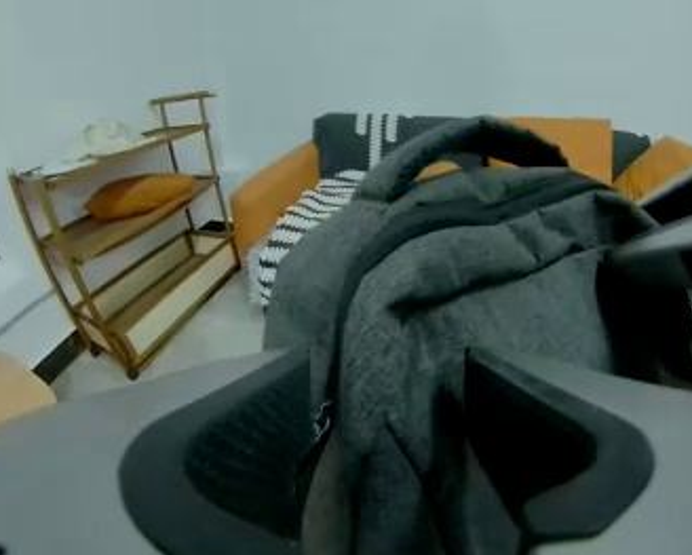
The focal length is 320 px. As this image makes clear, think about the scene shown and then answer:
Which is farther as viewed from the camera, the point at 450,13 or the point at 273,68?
the point at 273,68

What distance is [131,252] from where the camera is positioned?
4.842ft

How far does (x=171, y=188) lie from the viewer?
122.2 cm

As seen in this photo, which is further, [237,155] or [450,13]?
[237,155]

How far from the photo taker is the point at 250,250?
1.158 m

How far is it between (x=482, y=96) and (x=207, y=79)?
151.3cm

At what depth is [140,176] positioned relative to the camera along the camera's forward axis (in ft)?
3.913

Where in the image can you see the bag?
[456, 273]

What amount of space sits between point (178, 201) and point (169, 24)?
0.972 meters

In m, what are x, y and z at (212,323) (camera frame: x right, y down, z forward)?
(-0.611, 0.225, 1.478)

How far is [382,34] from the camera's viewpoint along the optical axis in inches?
47.85

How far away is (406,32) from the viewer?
118.4 cm

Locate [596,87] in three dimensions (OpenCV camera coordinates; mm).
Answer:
(1217, -878, 1079)

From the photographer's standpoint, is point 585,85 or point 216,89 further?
point 216,89

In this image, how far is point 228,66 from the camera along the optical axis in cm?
147.9

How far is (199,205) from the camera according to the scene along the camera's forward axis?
1.825 meters

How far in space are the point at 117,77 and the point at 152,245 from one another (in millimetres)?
841

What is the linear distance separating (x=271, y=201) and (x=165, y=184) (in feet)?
1.530
